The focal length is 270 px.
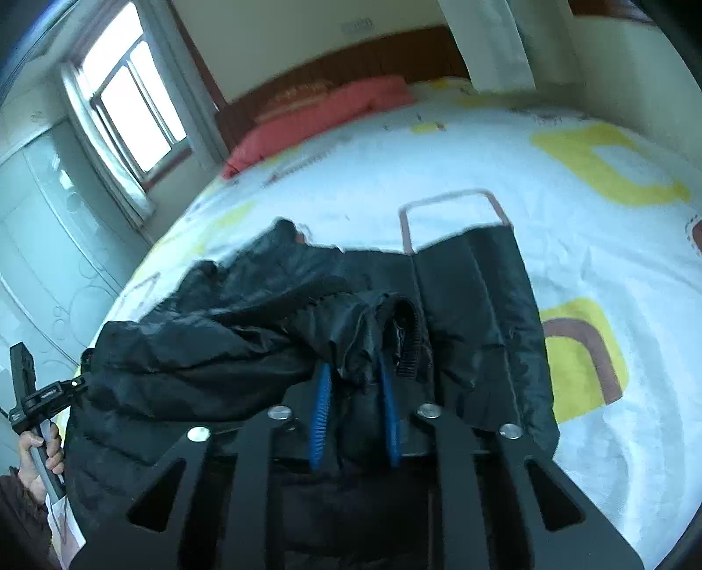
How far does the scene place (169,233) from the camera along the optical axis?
0.886 m

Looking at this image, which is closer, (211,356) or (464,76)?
(211,356)

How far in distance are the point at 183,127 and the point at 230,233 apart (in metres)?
1.395

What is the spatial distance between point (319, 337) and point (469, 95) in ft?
3.154

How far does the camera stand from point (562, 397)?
0.349 ft

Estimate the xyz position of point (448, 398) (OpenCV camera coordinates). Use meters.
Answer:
(0.042, 0.047, 0.111)

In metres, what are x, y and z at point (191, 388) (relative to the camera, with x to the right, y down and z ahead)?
(-0.105, 0.061, 0.144)

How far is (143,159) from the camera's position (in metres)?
1.560

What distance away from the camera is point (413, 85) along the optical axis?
1028 mm

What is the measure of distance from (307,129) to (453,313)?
3.374ft

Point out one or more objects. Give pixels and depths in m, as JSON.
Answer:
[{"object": "sleeve", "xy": [395, 324], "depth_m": 0.133}]

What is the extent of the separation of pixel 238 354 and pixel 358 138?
0.641m

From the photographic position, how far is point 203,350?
0.146 meters

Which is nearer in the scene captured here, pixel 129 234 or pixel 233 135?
pixel 233 135

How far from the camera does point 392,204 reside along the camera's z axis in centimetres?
30.8

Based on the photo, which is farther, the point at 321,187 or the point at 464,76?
the point at 464,76

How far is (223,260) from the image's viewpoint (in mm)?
383

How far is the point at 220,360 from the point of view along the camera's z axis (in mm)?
145
